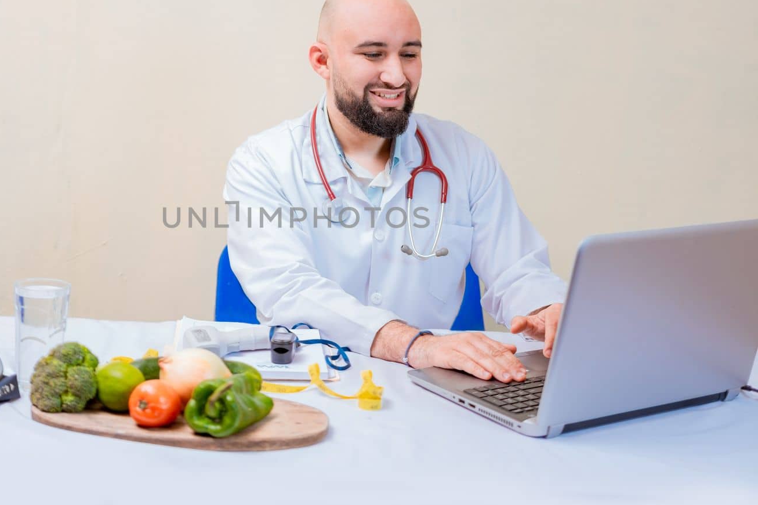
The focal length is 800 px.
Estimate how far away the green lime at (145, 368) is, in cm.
113.7
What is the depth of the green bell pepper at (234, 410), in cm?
102.4
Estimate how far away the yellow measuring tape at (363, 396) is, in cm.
121.2
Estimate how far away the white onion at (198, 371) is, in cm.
110.4
